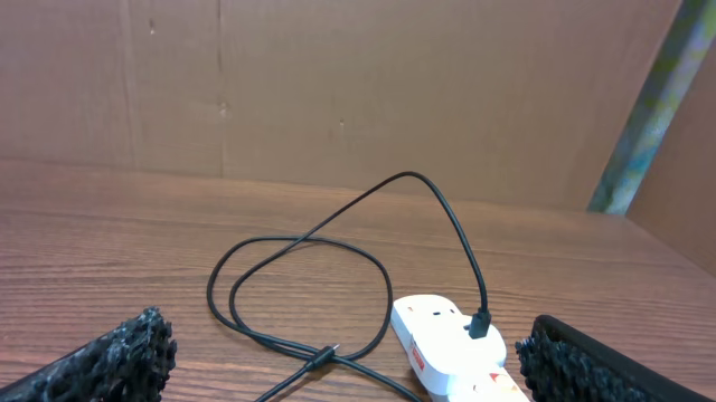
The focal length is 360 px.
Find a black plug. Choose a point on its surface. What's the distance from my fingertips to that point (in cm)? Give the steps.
Where the fingertips would meet: at (354, 332), depth ≈ 9.5 cm
Black plug: at (481, 318), depth ≈ 26.6 cm
Ahead = object depth − fingertip depth = 26.6 − 9.5 = 17.1 cm
Right of the fingertips ≈ 9.3 cm
Down from the fingertips ≈ 5.3 cm
Total distance = √(ahead² + right² + down²) = √(17.1² + 9.3² + 5.3²) = 20.2 cm
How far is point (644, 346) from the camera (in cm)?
36.1
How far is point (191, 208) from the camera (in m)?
0.51
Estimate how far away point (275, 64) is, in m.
0.55
